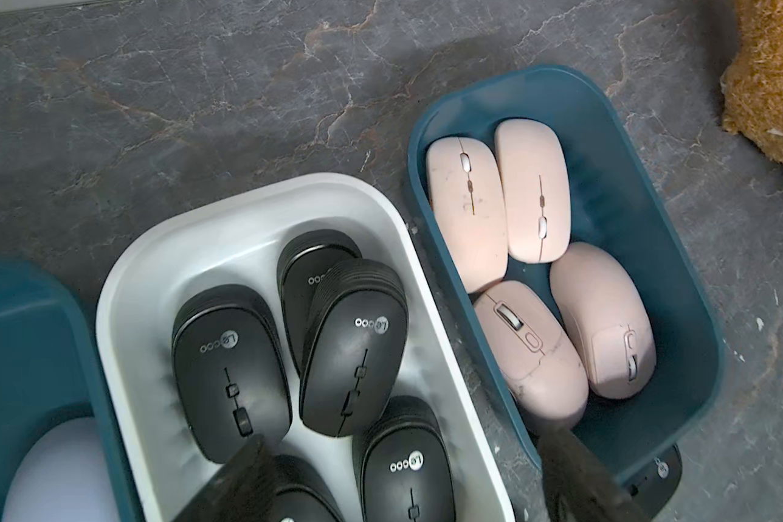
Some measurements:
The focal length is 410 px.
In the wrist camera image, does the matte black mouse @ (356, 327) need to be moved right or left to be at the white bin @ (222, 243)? Left.
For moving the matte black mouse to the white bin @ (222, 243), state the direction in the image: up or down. Up.
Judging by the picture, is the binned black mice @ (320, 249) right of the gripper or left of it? Left.
